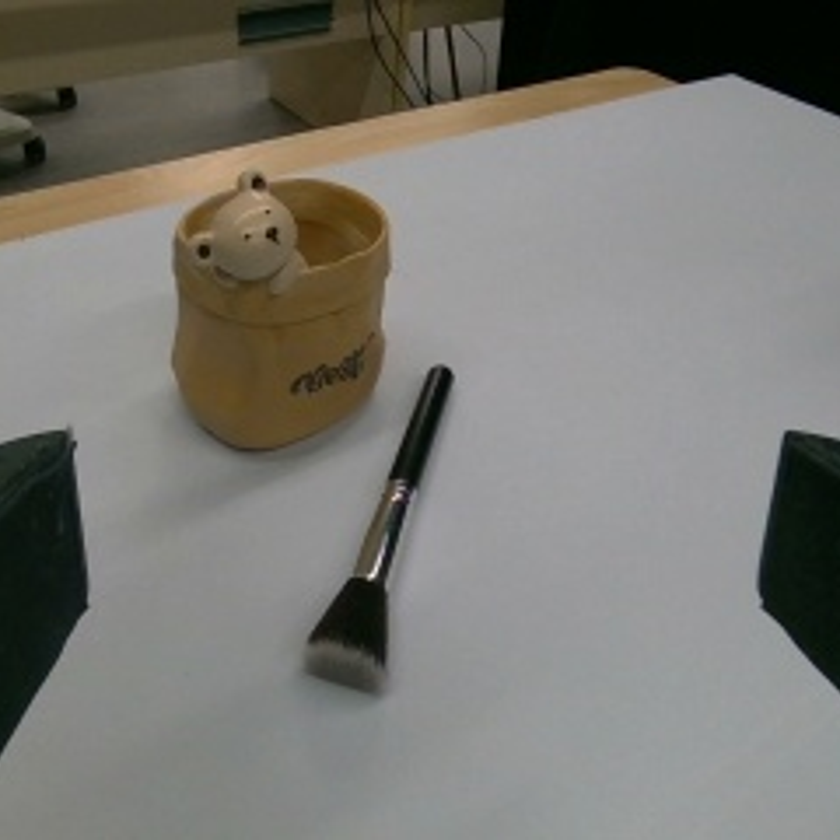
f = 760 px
### Not the pixel distance, the real one: how far is the makeup brush at x=383, y=526 from the tan pot at x=285, y=330? In cm, please.
approximately 7.4 centimetres

### What does the tan pot measure lengthwise? In cm, please.
approximately 10.4 centimetres

### Can you estimate how wide the tan pot actually is? In cm, please.
approximately 7.2 centimetres

